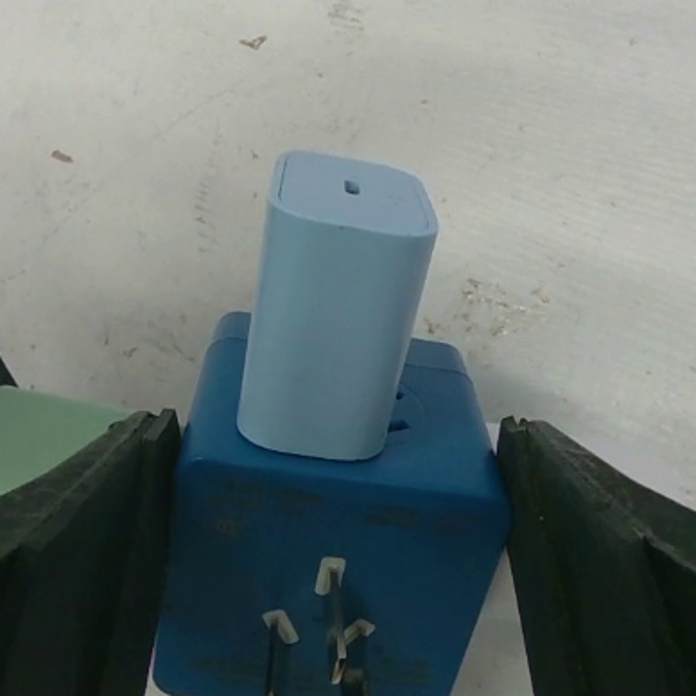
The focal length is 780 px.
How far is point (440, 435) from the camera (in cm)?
14.5
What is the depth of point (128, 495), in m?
0.115
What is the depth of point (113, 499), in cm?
10.7
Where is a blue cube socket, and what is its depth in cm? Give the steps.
Pixel: (330, 553)
Opposite edges: (176, 499), (502, 546)
Apparent span = √((502 − 176)² + (546 − 499)²) = 329 px
Actual span ≈ 5.7 cm
Distance from the camera = focal length × actual span ÷ apparent span = 780 × 5.7 ÷ 329 = 13.5 cm
